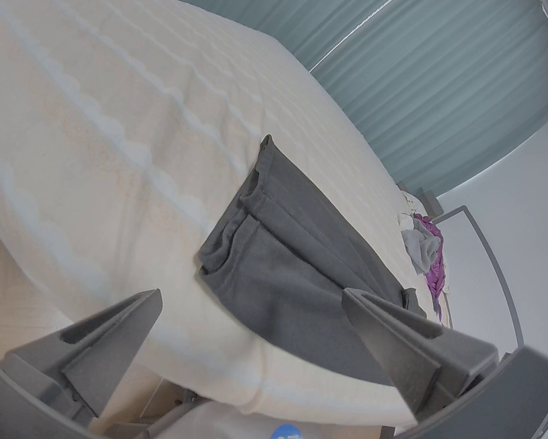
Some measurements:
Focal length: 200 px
When the point at (306, 342) and the point at (341, 240) are compared by camera distance, the farther is the point at (341, 240).
Of the two, the point at (168, 266) and the point at (397, 92), the one nearest the camera is the point at (168, 266).
Along the optical axis, the point at (215, 43) is offset behind the point at (206, 83) by three inches.
Along the camera's viewing axis, the point at (284, 239) is seven inches out.
From the point at (306, 342) to the point at (206, 83) it is twelve inches.
